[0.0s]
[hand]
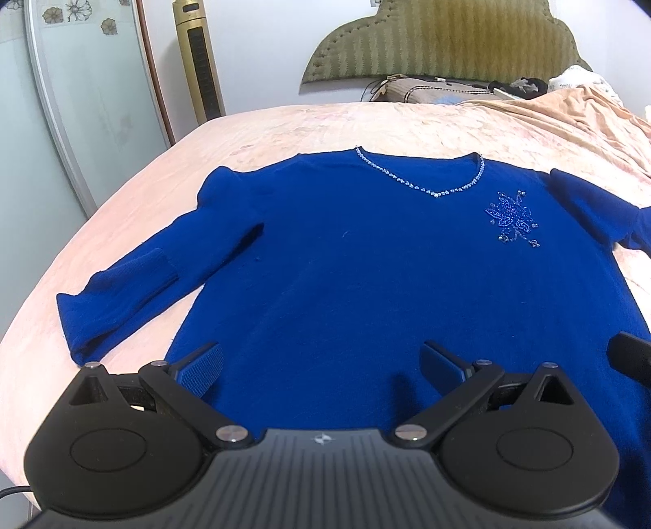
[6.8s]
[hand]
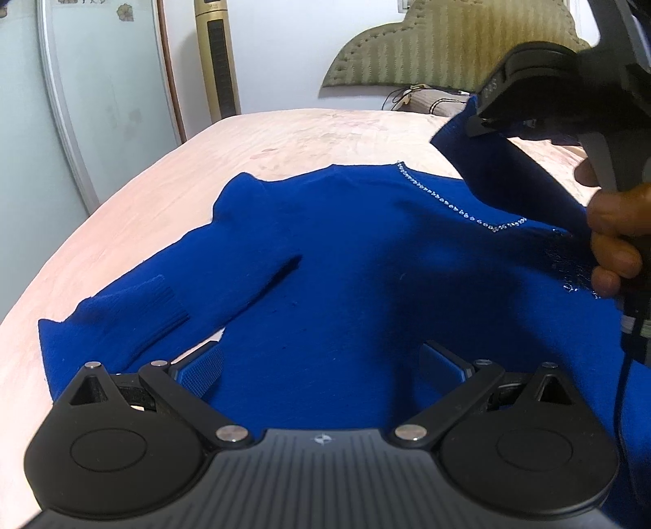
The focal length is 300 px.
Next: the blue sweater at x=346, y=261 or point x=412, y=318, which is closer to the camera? point x=412, y=318
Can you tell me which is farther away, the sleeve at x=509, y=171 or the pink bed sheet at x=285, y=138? That would be the pink bed sheet.
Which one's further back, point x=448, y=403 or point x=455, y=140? Point x=455, y=140, by depth.
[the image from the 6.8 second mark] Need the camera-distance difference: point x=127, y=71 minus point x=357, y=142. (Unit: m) by 0.340m
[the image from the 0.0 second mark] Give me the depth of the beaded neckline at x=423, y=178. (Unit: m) 0.350m or so.
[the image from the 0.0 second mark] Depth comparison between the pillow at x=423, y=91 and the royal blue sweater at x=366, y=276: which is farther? The pillow is more distant.
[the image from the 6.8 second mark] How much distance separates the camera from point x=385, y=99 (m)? It's 1.312m away.
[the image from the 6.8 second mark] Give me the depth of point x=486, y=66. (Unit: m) Around 1.137m.
